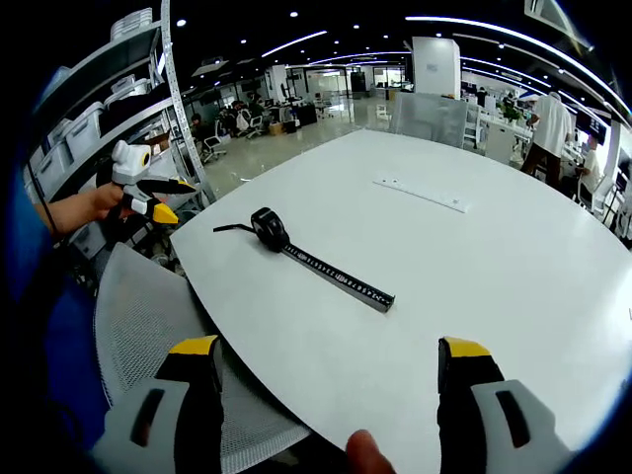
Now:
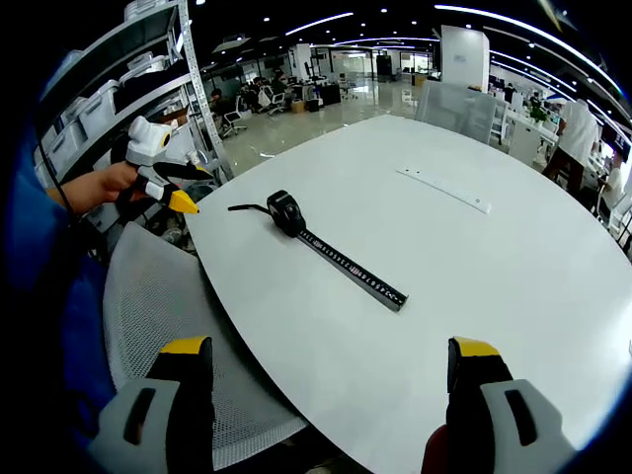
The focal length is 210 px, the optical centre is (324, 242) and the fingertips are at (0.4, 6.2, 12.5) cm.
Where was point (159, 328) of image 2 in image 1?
[152, 344]
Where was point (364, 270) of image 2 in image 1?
[350, 276]
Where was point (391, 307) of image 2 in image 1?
[379, 309]
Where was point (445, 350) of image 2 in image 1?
[436, 350]
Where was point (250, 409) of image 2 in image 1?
[248, 420]
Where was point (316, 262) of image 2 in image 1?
[302, 273]
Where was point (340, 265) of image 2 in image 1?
[325, 274]
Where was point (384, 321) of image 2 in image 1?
[373, 324]
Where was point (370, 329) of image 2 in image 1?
[361, 332]
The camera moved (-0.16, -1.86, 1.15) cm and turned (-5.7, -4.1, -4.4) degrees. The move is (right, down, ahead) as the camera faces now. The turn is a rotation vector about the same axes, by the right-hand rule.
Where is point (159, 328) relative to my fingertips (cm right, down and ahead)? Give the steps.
In image 1: (152, 344)
Lens distortion: too large to triangulate
Estimated depth ≈ 19.8 cm
Right of the camera ≈ -22.0 cm
Down from the camera ≈ 11.5 cm
Offset = (right, down, depth) - fingertips = (-22.0, 11.5, 19.8) - (0.4, 6.2, 12.5) = (-22.4, 5.3, 7.3) cm
Would closing now pinch that exact spot? no
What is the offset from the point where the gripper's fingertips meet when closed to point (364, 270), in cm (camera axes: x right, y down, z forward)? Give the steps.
In image 1: (350, 276)
Lens distortion: too large to triangulate
Estimated depth ≈ 34.7 cm
Right of the camera ≈ 6.8 cm
Down from the camera ≈ 4.6 cm
Offset = (right, down, depth) - fingertips = (6.8, 4.6, 34.7) - (0.4, 6.2, 12.5) = (6.4, -1.6, 22.2) cm
Would closing now pinch that exact spot? no
